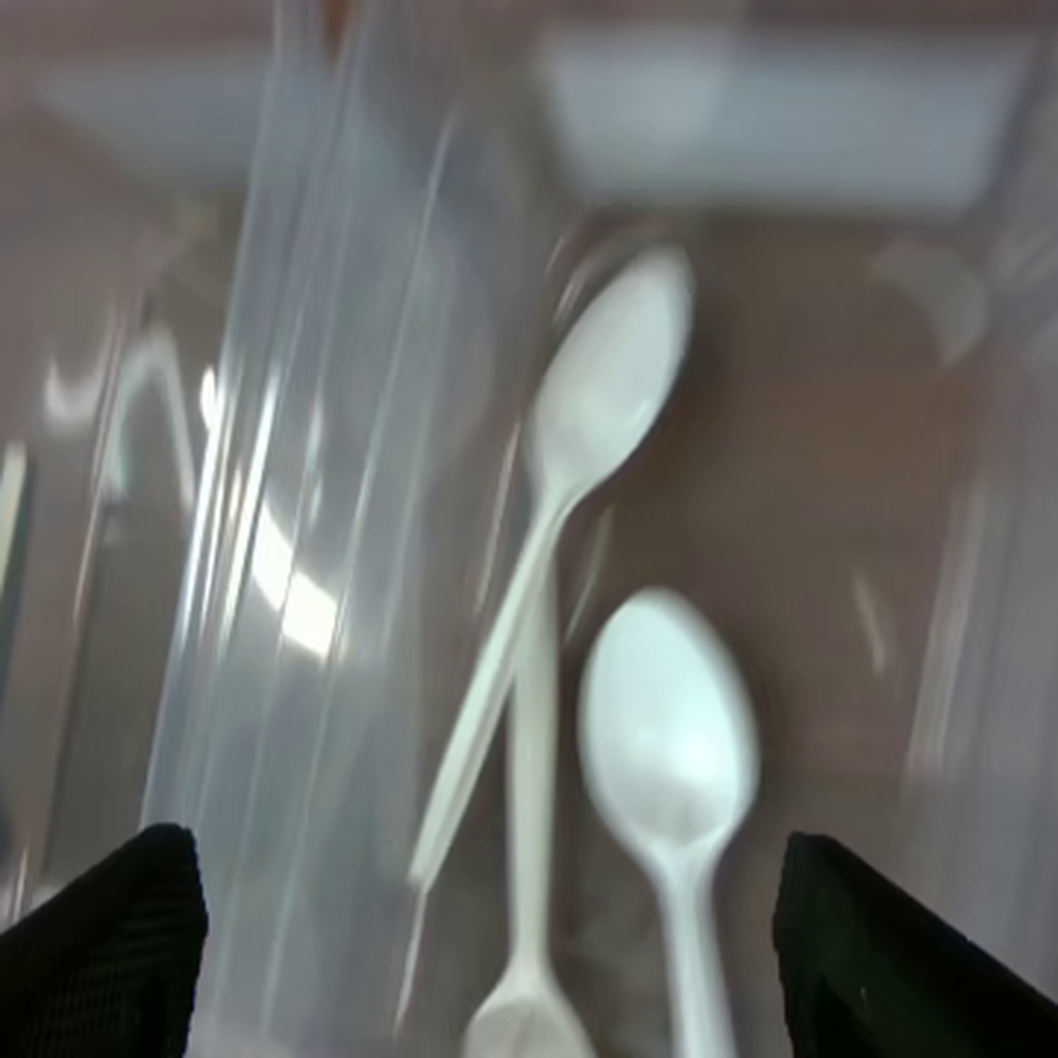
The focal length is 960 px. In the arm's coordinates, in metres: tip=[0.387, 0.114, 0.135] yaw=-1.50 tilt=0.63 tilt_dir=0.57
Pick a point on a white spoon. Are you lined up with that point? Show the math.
White spoon: at (668, 747)
Spot straight below the gripper: (683, 740)
Error right in the image ≈ -0.004 m
Error up in the image ≈ -0.003 m
Image right, in the arm's axes = (cos(yaw), sin(yaw)) = (cos(-1.50), sin(-1.50)) = (0.071, -0.997)
Image up, in the arm's axes = (-sin(yaw), cos(yaw)) = (0.997, 0.071)
Move = error right * image right + error up * image up = -0.004 * (0.071, -0.997) + (-0.003) * (0.997, 0.071) = (-0.003, 0.004) m
Goal = tip + move = (0.387, 0.114) + (-0.003, 0.004) = (0.384, 0.118) m
Distance to move = sqrt((-0.003)^2 + 0.004^2) = 0.005 m
Lined up (within 0.02 m)? 0.005 < 0.02, so yes
